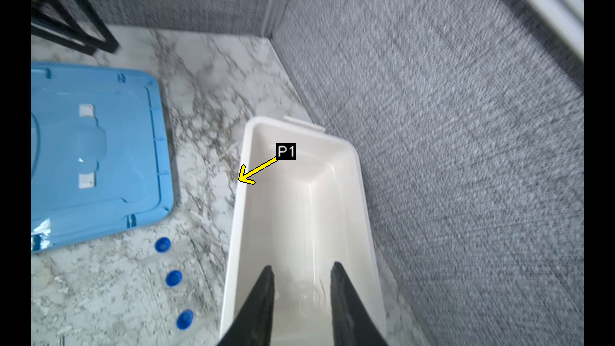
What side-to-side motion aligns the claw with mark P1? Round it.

8 cm left

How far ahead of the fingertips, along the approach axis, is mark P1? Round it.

Approx. 18 cm

